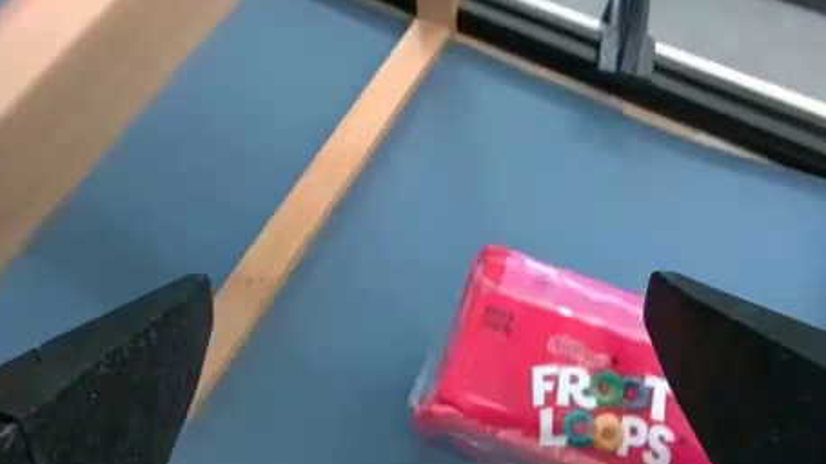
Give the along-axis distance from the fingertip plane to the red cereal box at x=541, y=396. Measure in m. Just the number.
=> 0.007
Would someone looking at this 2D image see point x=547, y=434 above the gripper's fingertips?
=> no
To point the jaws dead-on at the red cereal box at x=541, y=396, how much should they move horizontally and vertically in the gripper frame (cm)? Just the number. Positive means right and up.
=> 2.3, -2.7
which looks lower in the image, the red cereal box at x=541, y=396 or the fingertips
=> the red cereal box at x=541, y=396
